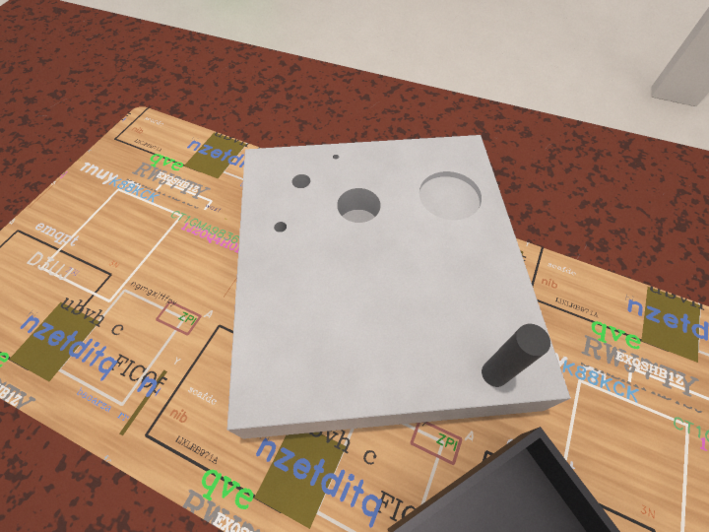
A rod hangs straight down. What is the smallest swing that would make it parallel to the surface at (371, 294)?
90 deg
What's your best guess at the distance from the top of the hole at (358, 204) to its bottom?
0.026 m
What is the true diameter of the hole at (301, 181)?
0.014 m
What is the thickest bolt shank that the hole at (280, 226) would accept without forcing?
0.009 m
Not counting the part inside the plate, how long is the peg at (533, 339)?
0.057 m
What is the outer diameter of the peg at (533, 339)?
0.015 m
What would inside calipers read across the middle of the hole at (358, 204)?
0.031 m
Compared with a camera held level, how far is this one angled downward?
60 deg
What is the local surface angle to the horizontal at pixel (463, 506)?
0 deg
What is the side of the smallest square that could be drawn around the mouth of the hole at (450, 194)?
0.046 m
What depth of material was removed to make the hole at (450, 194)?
0.006 m
